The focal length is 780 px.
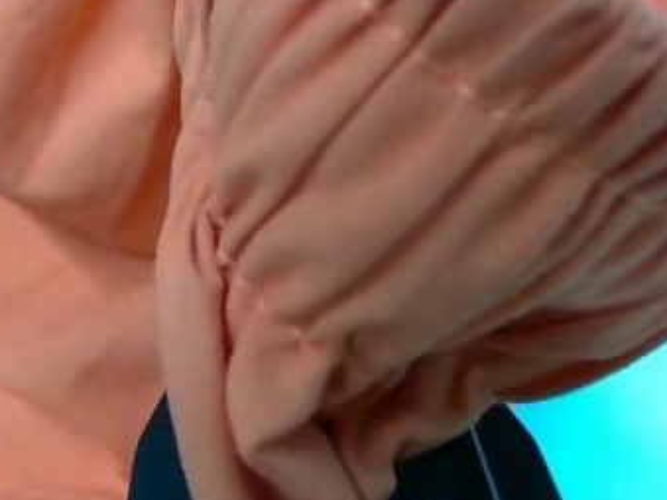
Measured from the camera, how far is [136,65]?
0.279 feet

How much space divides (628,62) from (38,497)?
0.085 meters

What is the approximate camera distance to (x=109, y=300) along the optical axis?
0.097 m

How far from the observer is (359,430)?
0.210 feet

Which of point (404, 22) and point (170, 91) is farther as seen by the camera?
point (170, 91)

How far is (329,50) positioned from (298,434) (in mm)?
29

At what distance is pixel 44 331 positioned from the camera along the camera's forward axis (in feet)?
0.323

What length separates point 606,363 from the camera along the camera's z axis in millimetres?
71

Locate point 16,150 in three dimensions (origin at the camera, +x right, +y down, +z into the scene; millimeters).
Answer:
(-38, -12, 90)

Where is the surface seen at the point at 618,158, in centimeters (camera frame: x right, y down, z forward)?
(2.1, -0.7, 6.0)

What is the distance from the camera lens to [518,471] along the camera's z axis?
0.223 feet

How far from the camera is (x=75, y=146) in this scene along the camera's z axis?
0.088m

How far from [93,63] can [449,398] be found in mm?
54

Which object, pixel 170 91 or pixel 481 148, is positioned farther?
pixel 170 91

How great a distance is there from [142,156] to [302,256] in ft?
0.118

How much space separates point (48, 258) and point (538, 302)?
0.064m

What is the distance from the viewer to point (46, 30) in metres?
0.084

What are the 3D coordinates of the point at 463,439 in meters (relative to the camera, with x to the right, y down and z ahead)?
(0.011, 0.016, 0.069)

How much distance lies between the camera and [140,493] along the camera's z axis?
0.063 m

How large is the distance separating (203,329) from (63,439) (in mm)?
50
